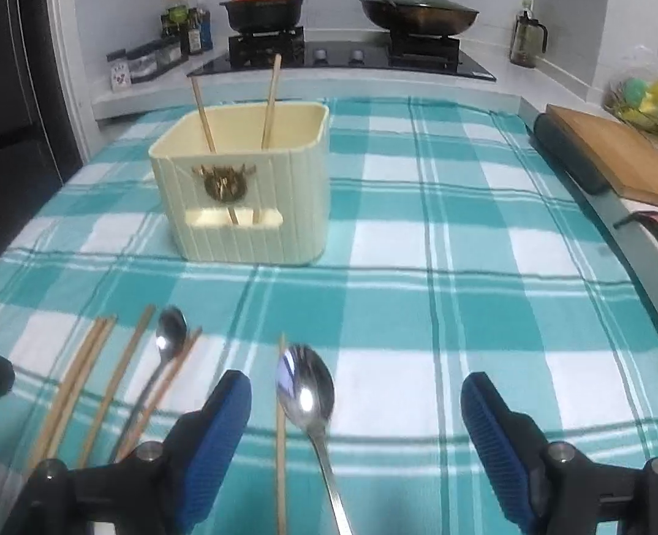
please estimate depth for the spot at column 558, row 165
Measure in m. 0.546 meters
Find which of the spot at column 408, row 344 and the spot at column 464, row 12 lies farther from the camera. the spot at column 464, row 12
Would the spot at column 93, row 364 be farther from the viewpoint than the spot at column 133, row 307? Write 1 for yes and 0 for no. 0
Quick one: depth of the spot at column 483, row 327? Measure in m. 0.306 meters
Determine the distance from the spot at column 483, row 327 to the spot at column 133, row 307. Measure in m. 0.329 meters
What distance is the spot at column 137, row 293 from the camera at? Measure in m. 0.348 meters
